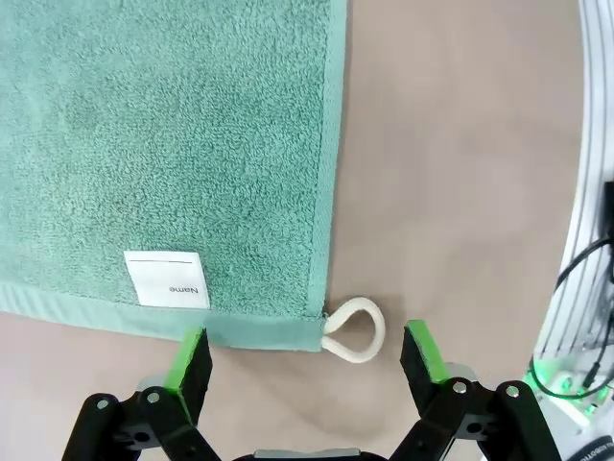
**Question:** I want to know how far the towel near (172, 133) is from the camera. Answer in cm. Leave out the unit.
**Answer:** 13.0

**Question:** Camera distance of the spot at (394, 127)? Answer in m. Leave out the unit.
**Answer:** 0.136

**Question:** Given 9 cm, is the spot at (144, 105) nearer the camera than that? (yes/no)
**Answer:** No

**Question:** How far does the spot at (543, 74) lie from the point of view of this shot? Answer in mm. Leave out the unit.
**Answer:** 133

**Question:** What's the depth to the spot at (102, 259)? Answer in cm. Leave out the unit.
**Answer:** 14.0

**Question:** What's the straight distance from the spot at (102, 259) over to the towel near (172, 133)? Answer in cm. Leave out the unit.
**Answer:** 6.6

